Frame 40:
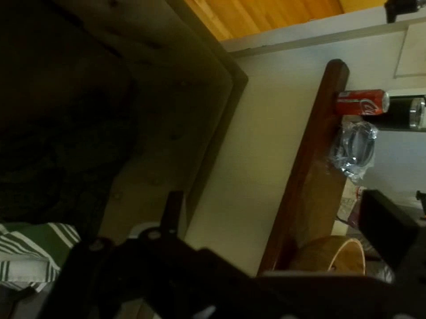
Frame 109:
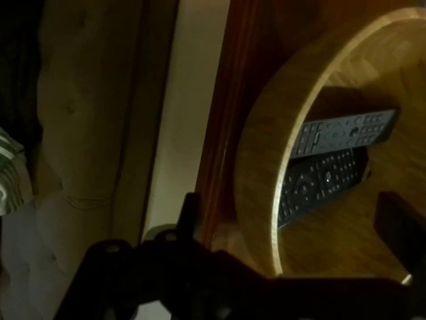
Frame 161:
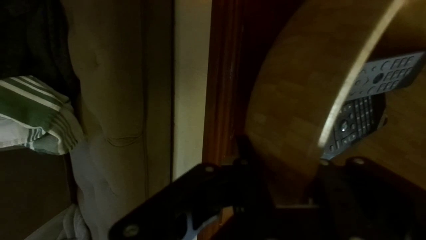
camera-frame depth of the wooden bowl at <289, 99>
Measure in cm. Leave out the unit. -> 11.9
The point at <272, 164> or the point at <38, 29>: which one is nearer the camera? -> point at <272, 164>
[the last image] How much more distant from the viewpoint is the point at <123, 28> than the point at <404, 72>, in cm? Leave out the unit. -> 28.2
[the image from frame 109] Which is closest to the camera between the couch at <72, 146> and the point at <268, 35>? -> point at <268, 35>
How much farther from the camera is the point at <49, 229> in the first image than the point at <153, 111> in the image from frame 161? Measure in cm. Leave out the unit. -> 26.8
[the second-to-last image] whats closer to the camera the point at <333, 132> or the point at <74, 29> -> point at <333, 132>
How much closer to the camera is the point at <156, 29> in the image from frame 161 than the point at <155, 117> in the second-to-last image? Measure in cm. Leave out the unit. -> 15.3
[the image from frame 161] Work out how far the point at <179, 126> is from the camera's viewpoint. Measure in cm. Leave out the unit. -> 63.3
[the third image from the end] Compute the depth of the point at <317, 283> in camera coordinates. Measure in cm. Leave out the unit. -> 9.3
